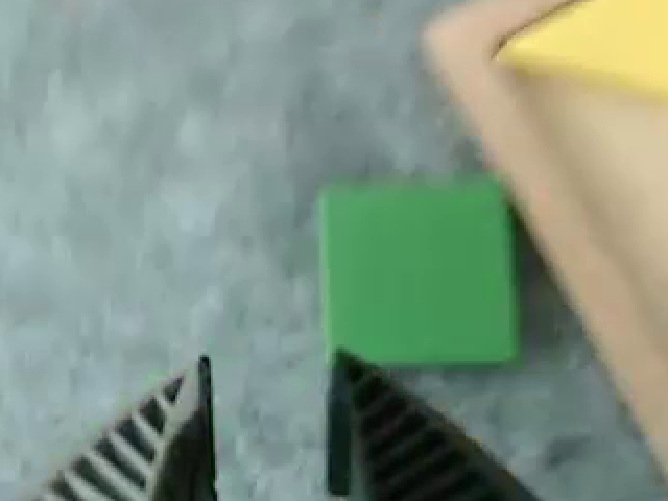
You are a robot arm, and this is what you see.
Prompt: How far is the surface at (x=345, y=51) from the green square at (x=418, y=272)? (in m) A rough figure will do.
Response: 0.05 m

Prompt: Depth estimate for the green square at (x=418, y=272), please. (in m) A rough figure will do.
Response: 0.17 m

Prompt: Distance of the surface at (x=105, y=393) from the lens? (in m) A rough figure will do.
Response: 0.18 m

